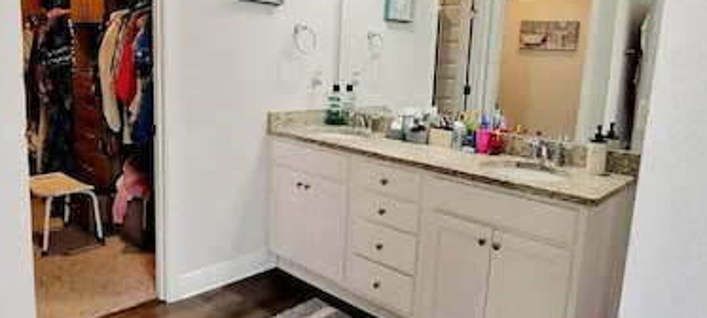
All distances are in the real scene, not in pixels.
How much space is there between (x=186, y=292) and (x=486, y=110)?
180cm

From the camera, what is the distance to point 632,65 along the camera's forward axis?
6.99 feet

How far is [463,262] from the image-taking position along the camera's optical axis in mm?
2091

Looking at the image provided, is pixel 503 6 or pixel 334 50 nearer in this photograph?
pixel 503 6

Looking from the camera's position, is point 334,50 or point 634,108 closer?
point 634,108

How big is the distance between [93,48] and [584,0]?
3264 mm

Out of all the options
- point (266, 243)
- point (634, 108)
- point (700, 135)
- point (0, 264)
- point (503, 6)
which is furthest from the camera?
point (266, 243)

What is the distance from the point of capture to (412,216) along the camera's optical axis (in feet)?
7.34

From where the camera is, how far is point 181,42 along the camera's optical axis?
7.75 feet

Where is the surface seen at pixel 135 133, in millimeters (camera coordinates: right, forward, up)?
(-1216, 2800, 146)

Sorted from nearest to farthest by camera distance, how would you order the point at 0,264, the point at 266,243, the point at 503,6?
the point at 0,264
the point at 503,6
the point at 266,243

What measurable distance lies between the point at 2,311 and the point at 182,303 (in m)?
1.48

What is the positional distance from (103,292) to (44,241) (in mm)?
717

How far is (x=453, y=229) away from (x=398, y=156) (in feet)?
1.30

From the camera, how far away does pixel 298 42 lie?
2.87 meters

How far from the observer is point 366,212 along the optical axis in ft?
7.90

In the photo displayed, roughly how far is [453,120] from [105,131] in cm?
227

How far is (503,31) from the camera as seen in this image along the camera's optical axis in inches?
99.6

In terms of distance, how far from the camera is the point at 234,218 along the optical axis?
2.81m

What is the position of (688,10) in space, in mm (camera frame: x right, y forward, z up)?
(421, 645, 189)

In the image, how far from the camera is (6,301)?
1188mm

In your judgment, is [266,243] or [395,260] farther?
[266,243]

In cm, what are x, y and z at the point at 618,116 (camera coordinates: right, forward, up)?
(111, 217, 18)
